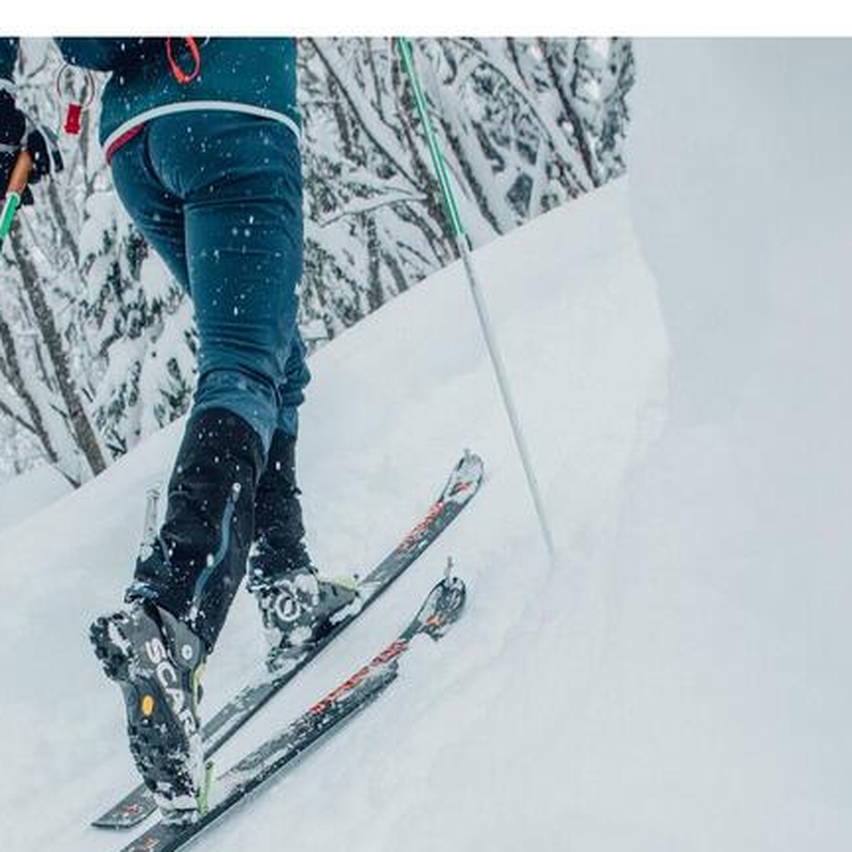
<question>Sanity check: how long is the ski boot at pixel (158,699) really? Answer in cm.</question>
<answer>26.1 centimeters.</answer>
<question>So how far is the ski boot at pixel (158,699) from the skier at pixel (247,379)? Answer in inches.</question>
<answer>17.6 inches.</answer>
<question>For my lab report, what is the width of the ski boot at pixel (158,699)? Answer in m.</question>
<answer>0.091 meters.</answer>
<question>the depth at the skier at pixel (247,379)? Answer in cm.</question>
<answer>154.8 centimeters.</answer>
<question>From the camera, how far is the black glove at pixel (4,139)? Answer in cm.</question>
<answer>178.2 centimeters.</answer>
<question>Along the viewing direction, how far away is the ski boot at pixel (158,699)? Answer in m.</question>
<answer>1.367 meters.</answer>
